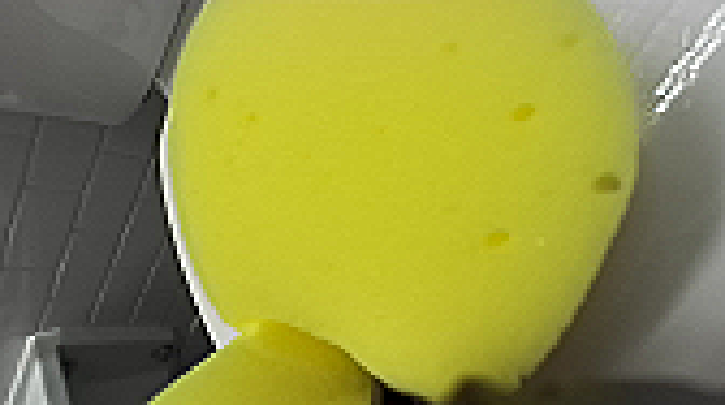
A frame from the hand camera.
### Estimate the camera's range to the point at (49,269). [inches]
Estimated at 26.7in.

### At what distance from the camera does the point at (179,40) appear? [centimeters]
Maybe 40.4cm.

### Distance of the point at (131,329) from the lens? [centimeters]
The point at (131,329) sits about 85.8cm away.

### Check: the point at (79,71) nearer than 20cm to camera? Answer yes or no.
no

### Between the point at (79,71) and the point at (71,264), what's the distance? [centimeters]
They're about 48.0cm apart.

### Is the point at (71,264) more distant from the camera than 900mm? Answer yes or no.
no

